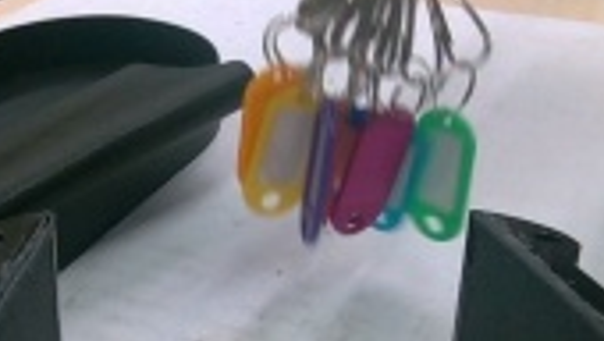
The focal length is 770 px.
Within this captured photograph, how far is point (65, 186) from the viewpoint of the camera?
0.271 m

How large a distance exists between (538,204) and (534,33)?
0.189 meters

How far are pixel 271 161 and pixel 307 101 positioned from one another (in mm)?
23

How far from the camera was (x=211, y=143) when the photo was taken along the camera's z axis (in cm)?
38.0

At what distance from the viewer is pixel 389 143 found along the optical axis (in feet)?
0.826

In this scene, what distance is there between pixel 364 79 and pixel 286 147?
32 mm

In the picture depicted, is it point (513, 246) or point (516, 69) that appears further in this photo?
point (516, 69)

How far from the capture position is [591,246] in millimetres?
310

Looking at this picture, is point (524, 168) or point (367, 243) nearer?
point (367, 243)

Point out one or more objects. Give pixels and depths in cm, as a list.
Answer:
- tags (353, 158): 25.4 cm

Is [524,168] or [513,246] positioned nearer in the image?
[513,246]

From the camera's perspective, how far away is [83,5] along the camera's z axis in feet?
1.847

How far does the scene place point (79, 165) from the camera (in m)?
0.274

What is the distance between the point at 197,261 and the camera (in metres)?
0.300

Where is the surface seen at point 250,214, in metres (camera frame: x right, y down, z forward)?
(-0.022, 0.019, 0.327)

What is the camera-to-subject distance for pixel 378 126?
0.820 feet

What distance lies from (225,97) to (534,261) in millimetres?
232

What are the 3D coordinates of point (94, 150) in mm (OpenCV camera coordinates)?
(-76, -7, 278)
